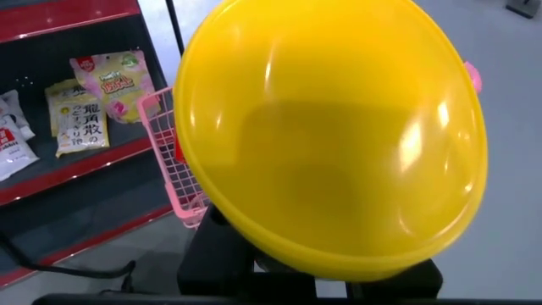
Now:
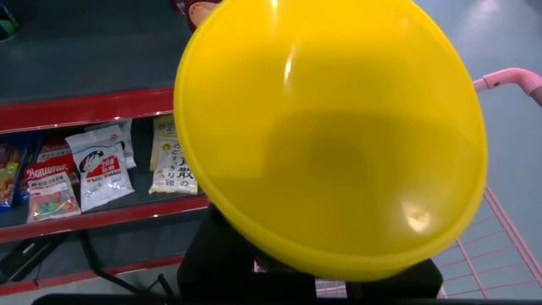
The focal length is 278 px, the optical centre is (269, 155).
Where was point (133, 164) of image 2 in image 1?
[31, 134]
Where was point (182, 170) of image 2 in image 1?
[88, 128]
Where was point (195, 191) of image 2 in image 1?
[106, 145]
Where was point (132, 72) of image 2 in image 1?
out of view
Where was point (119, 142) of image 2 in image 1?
[8, 115]
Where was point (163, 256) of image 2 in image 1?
[99, 232]
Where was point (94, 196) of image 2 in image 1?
out of view
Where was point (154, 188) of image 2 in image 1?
[61, 150]
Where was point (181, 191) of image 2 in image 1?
[92, 148]
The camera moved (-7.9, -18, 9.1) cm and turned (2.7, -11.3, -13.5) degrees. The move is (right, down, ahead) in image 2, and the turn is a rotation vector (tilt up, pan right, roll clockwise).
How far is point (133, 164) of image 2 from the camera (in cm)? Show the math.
In image 1: (31, 134)
Lens distortion: small
With the camera's turn undone = (31, 134) rotated by (-2.7, 11.3, 13.5) degrees = (122, 107)
Parallax in y = 107 - 164 = -57 px
Pixels from centre = 107 - 155 = -48 px
Depth = (focal length × move down - pixels from centre × move ahead) / parallax = (278 × (-18) - (-48) × 9.1) / (-57) = (-5004 - (-436.8)) / (-57) = -4567.2 / (-57) = 80.1 cm
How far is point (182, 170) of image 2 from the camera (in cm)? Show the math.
In image 1: (88, 128)
Lens distortion: small
With the camera's turn undone = (88, 128) rotated by (-2.7, 11.3, 13.5) degrees = (167, 112)
Parallax in y = 112 - 170 = -58 px
Pixels from centre = 112 - 155 = -43 px
Depth = (focal length × move down - pixels from centre × move ahead) / parallax = (278 × (-18) - (-43) × 9.1) / (-58) = (-5004 - (-391.3)) / (-58) = -4612.7 / (-58) = 79.5 cm
